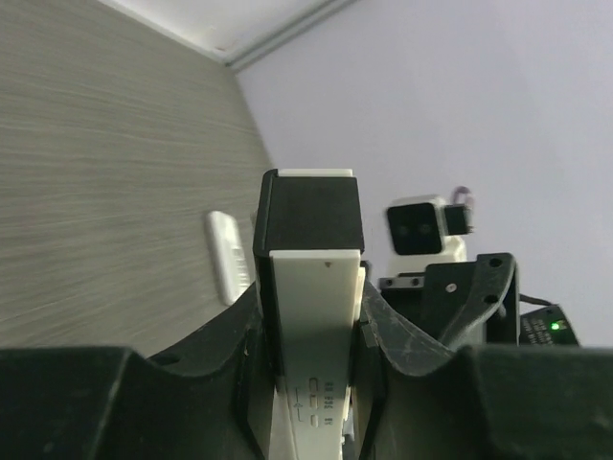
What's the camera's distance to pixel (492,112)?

The depth is 74.9 centimeters.

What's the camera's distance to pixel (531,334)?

The depth is 29.4 centimeters.

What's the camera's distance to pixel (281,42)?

The depth is 85.7 centimeters.

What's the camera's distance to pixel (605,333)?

The depth is 72.2 centimeters.

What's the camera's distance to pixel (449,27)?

The depth is 76.0 centimeters.

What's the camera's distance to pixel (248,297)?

The depth is 11.6 centimeters.

